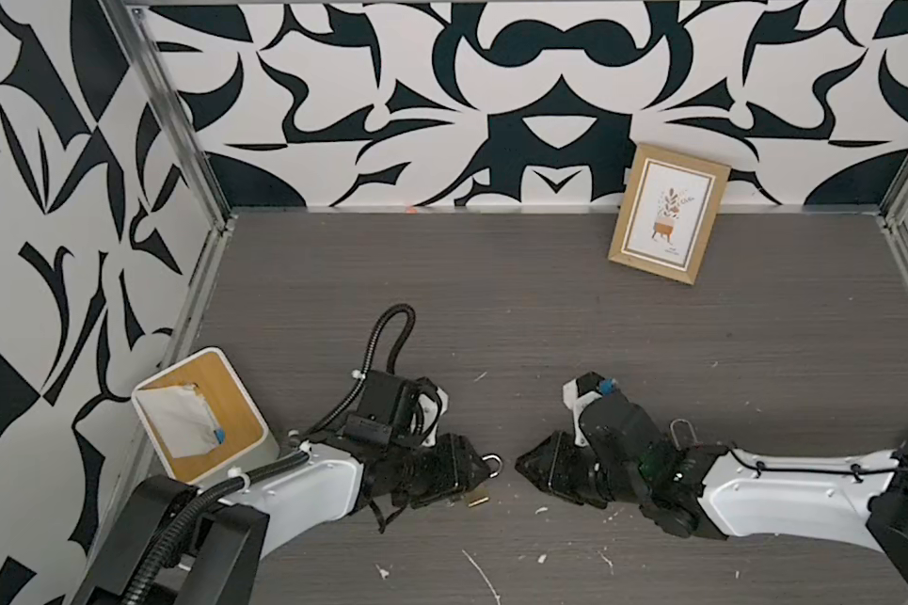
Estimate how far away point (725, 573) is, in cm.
85.8
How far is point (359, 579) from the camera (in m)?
0.85
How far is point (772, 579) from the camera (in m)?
0.85
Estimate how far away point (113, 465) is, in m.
0.96
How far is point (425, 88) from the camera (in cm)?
110.5
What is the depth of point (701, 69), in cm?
108.6
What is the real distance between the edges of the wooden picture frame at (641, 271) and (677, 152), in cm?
19.5
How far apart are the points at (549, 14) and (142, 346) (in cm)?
76.0
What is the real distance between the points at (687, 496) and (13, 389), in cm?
75.5
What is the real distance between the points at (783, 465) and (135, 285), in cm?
89.9
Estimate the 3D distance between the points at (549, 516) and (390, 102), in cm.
66.5
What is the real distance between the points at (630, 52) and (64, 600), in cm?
104.1
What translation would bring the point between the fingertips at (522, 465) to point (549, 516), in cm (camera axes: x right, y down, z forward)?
3.3, 7.0, 2.4
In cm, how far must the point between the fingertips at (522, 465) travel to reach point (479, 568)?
13.3
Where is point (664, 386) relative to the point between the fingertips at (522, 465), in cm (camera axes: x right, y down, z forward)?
20.2, -7.7, 14.0
